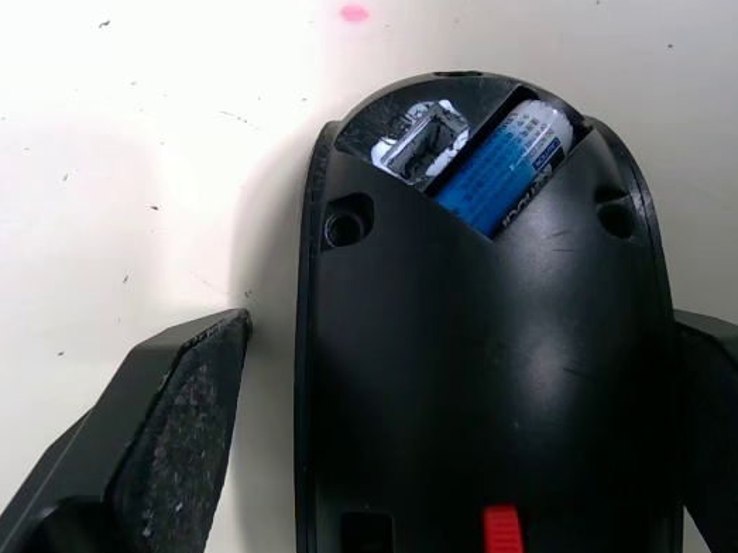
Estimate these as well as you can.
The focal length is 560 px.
[INFO] the battery at (x=503, y=164) distance to camera: 92 millimetres
[INFO] pixel (x=565, y=272) distance to camera: 86 millimetres
[INFO] pixel (x=273, y=123) distance to camera: 118 millimetres
[INFO] pixel (x=453, y=81) distance to camera: 95 millimetres
[INFO] pixel (x=274, y=58) distance to camera: 122 millimetres
